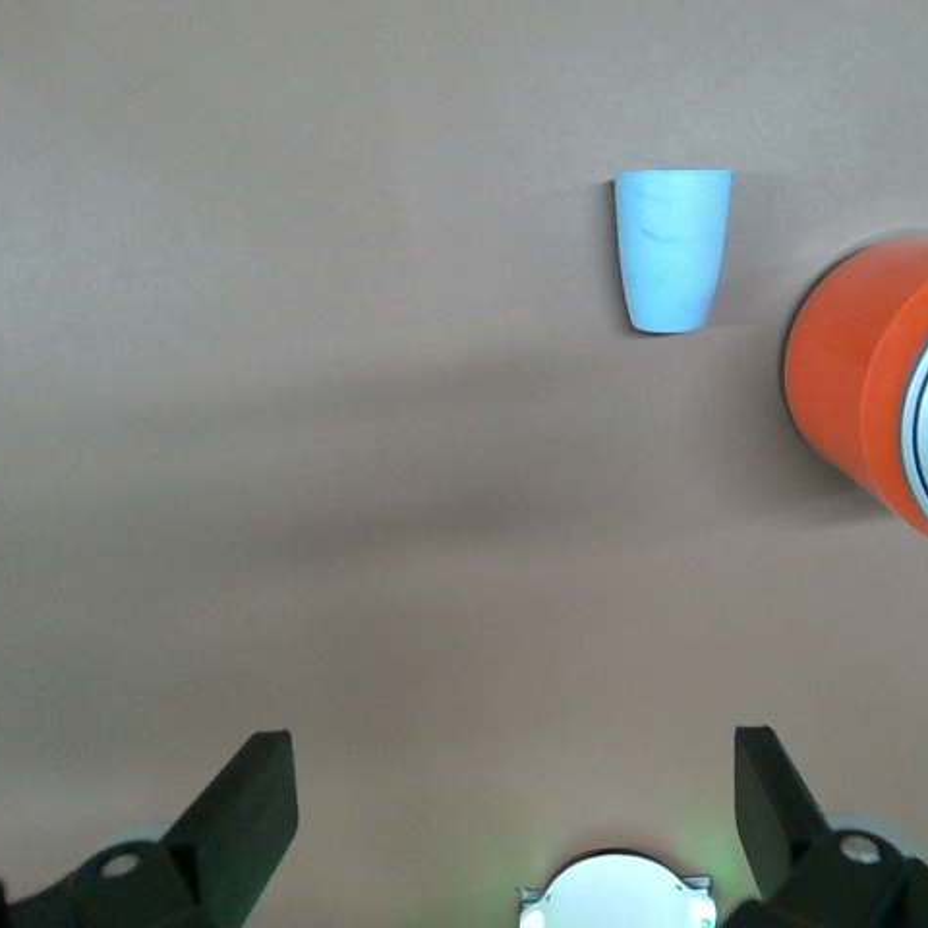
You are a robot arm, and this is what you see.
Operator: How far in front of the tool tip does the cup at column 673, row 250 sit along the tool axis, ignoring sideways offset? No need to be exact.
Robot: Close to 35 cm.
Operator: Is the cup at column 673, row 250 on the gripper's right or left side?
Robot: Confirmed: right.
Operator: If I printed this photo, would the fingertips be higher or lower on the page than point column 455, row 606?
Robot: In the photo, the fingertips appear lower than point column 455, row 606.
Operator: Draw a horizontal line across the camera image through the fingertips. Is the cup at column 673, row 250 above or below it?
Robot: In the camera image, the cup at column 673, row 250 is above the fingertips.
